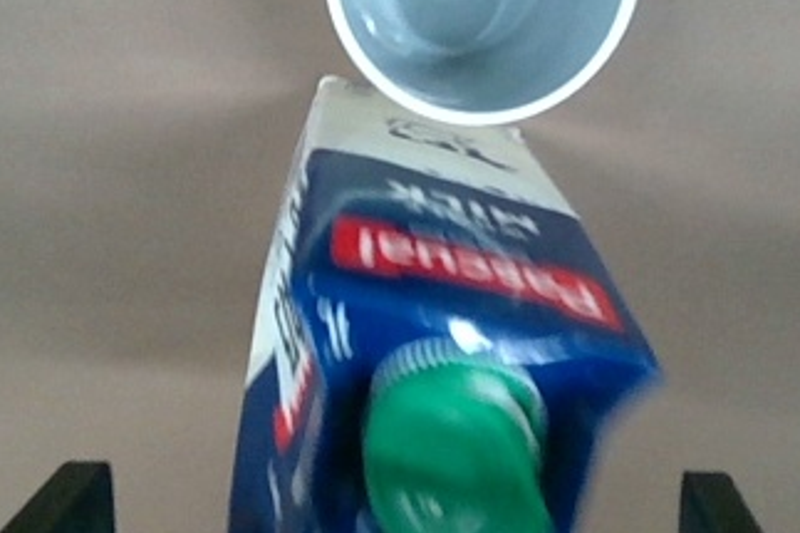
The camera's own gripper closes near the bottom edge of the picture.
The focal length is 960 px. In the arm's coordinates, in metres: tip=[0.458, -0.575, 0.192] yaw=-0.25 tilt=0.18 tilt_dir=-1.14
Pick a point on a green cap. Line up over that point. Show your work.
Green cap: pixel (456, 467)
Spot straight below the gripper: (398, 522)
Error right in the picture ≈ 0.009 m
Error up in the picture ≈ 0.016 m
Picture right, in the arm's axes = (cos(yaw), sin(yaw)) = (cos(-0.25), sin(-0.25)) = (0.969, -0.247)
Picture up, in the arm's axes = (-sin(yaw), cos(yaw)) = (0.247, 0.969)
Move = error right × picture right + error up × picture up = 0.009 × (0.969, -0.247) + 0.016 × (0.247, 0.969) = (0.013, 0.013) m
Goal = tip + move = (0.458, -0.575) + (0.013, 0.013) = (0.471, -0.562) m
Distance to move = √(0.013² + 0.013²) = 0.018 m
Already lined up (within 0.02 m)? 0.018 < 0.02, so yes
